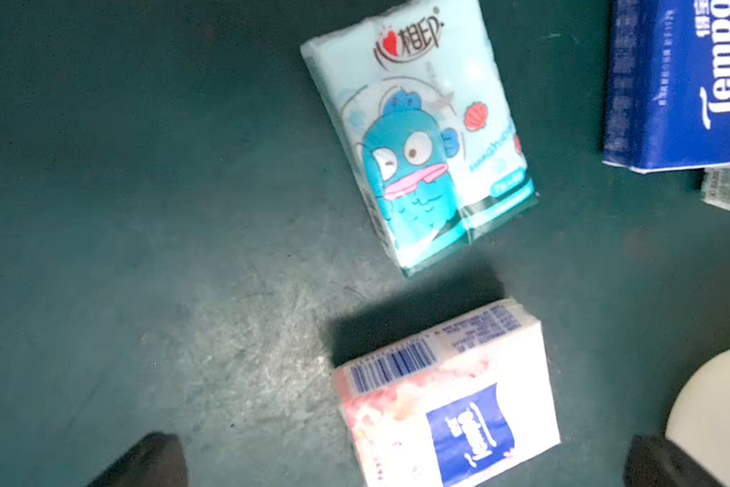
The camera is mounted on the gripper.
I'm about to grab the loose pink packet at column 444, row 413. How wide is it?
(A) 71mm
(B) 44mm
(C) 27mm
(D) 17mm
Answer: (A)
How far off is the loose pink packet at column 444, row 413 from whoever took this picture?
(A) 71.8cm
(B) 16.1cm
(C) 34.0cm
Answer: (B)
